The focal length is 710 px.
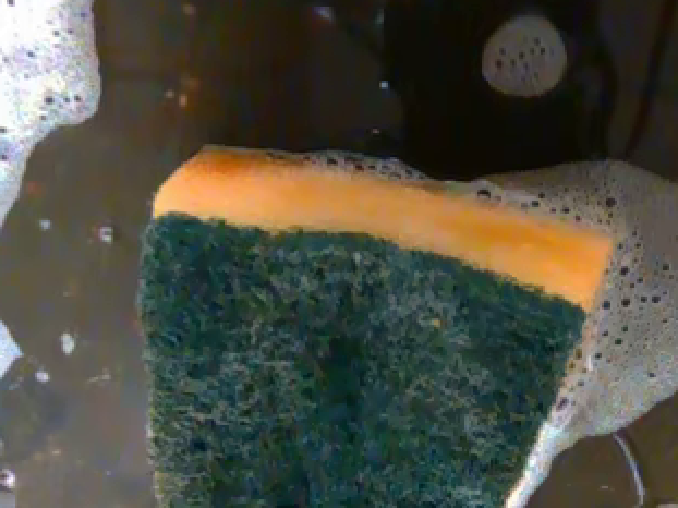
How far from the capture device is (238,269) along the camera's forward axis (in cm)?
8.8

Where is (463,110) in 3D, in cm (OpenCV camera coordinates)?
(1.7, -1.9, 9.5)

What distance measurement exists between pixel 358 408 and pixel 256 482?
0.062 ft

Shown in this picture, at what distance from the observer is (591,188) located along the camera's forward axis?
0.095m

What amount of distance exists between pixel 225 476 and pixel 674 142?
0.076 m

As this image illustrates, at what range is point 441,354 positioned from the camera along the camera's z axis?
0.085 m

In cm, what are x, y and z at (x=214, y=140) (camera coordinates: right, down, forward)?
(-1.7, -1.5, 10.1)

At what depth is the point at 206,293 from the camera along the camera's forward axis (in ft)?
0.293

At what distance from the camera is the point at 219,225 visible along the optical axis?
8.7 cm

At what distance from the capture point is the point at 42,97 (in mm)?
104

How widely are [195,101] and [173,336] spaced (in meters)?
0.032

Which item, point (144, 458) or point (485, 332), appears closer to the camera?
point (485, 332)

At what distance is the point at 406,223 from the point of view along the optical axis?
85 mm

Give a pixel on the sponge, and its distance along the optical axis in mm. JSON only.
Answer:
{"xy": [358, 404], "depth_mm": 89}

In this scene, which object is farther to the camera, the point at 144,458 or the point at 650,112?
the point at 144,458

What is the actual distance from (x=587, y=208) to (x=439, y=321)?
0.029 m

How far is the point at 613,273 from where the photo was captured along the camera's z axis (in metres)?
0.097
